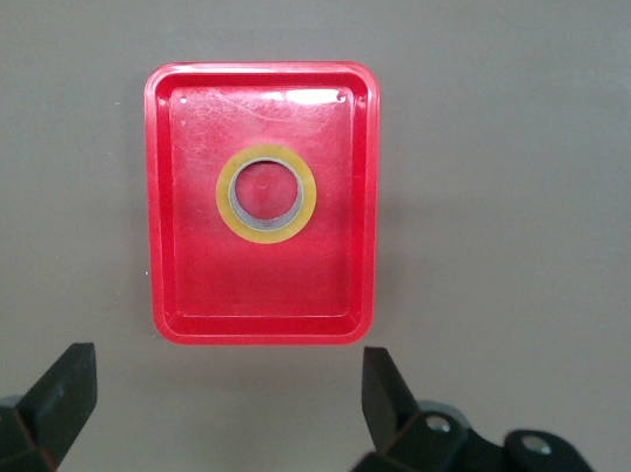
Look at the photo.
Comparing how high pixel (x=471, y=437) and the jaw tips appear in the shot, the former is lower.
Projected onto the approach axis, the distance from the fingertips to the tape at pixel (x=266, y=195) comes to 39.2 cm.
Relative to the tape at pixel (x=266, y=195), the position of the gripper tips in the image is lower.
